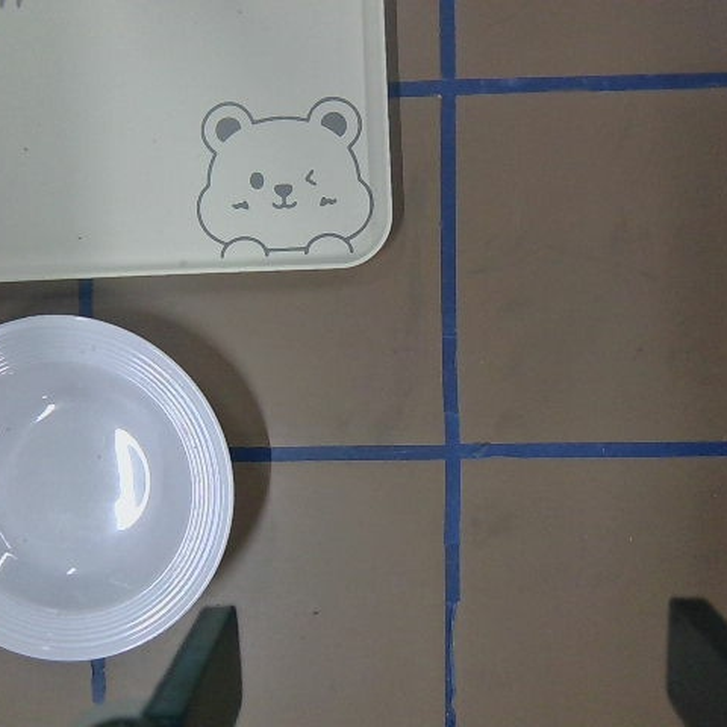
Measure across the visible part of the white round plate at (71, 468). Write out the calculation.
True size ≈ 22.3 cm
Edges: (71, 317), (71, 659)
Size in the image = 659 − 317 = 342 px
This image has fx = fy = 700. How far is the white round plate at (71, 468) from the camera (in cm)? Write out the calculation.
Distance from the camera = focal length × true size / size in the image = 700 × 22.3 / 342 = 45.6 cm
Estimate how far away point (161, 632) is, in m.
0.457
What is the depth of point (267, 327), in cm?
46.6
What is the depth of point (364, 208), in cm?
45.7
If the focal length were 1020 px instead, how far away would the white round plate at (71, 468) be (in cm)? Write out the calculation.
Distance from the camera = focal length × true size / size in the image = 1020 × 22.3 / 342 = 66.5 cm
